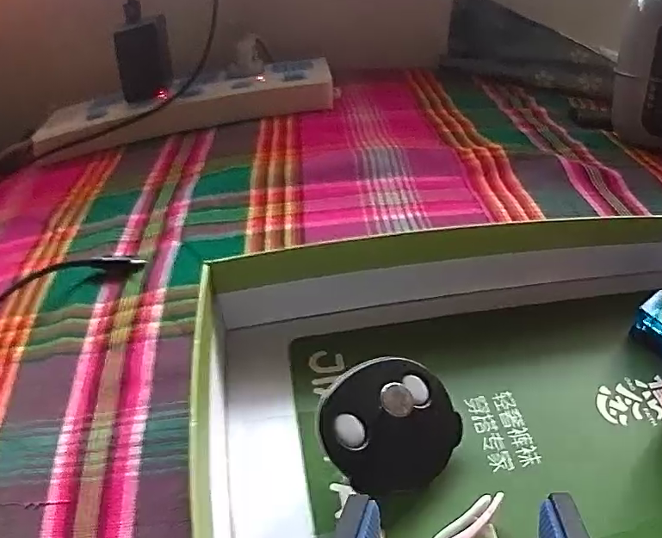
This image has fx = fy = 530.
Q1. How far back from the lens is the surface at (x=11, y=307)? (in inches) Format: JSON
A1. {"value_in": 9.9}

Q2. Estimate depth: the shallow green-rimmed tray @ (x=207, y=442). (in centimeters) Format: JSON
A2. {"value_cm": 14.7}

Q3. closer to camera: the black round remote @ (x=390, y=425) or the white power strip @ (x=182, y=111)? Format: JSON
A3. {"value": "black round remote"}

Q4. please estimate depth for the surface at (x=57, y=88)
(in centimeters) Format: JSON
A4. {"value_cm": 47.5}

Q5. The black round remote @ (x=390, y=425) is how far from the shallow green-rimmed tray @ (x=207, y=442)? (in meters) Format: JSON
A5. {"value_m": 0.055}

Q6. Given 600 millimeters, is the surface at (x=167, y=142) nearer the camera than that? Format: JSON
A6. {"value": true}

